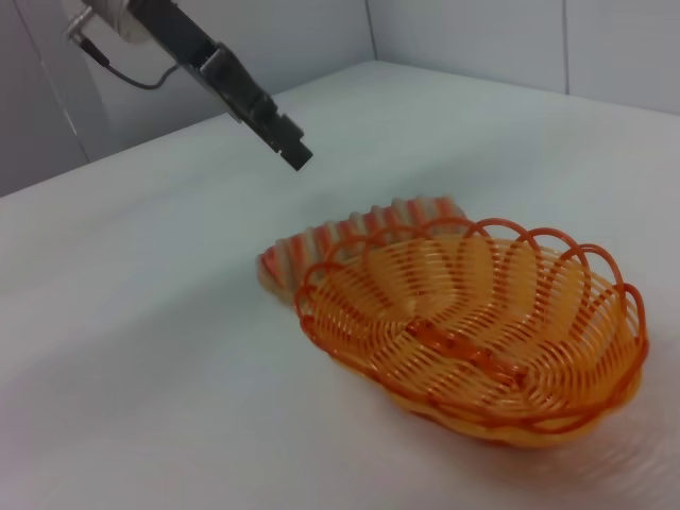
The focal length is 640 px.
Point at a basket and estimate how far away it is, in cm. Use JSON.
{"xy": [496, 339], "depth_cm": 34.8}
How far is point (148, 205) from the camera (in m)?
0.676
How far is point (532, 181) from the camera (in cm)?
52.4
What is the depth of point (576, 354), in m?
0.322
